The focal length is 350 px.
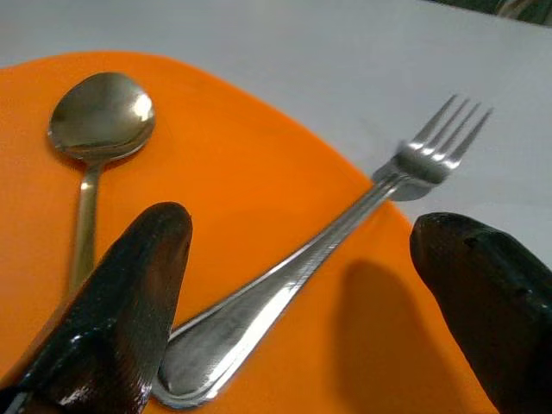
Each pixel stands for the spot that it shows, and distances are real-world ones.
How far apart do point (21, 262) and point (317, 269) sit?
0.093 metres

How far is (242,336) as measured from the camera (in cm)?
9.7

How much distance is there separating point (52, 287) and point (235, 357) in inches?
2.35

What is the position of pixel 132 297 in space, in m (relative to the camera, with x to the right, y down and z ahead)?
(-0.025, 0.017, 0.061)

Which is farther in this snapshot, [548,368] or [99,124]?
[99,124]

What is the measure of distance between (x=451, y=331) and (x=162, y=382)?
0.237ft

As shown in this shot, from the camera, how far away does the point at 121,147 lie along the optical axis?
0.143 meters

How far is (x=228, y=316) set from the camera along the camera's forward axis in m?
0.101

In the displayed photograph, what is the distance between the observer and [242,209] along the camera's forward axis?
132mm

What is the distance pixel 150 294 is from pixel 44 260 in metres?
0.064

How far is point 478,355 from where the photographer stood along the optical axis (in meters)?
0.072

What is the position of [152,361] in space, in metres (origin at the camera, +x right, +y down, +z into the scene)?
(-0.025, 0.033, 0.071)

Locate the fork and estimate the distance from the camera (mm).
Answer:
(309,259), 119 mm

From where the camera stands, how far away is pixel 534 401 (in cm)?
6.1

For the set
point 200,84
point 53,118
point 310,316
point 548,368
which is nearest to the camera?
point 548,368

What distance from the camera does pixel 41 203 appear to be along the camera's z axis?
12.5 centimetres

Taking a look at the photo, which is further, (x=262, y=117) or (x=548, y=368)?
(x=262, y=117)

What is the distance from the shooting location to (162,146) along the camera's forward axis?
0.509 feet
